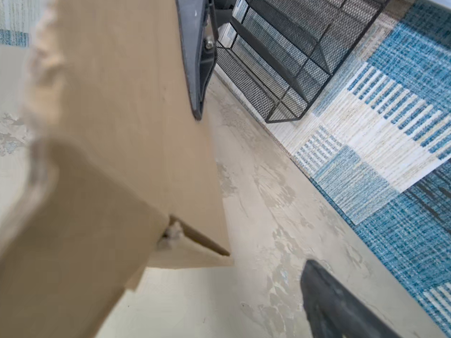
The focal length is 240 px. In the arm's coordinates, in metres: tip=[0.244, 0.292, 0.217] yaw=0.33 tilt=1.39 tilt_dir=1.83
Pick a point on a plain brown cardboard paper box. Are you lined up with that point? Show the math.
Plain brown cardboard paper box: pixel (53, 286)
Where the gripper would land if lowered straight down: below the picture
Error right in the picture ≈ -0.041 m
Error up in the picture ≈ -0.027 m (measured parallel to the ground, though from here the point appears above the landing spot)
Picture right, in the arm's axes = (cos(yaw), sin(yaw)) = (cos(0.33), sin(0.33)) = (0.946, 0.324)
Picture up, in the arm's axes = (-sin(yaw), cos(yaw)) = (-0.324, 0.946)
Move = error right · picture right + error up · picture up = -0.041 · (0.946, 0.324) + (-0.027) · (-0.324, 0.946) = (-0.030, -0.039) m
Target = tip + move = (0.244, 0.292) + (-0.030, -0.039) = (0.214, 0.253) m
Length of the move = √((-0.030)² + (-0.039)²) = 0.049 m
Lined up (within 0.02 m)? 0.049 ≥ 0.02, so no
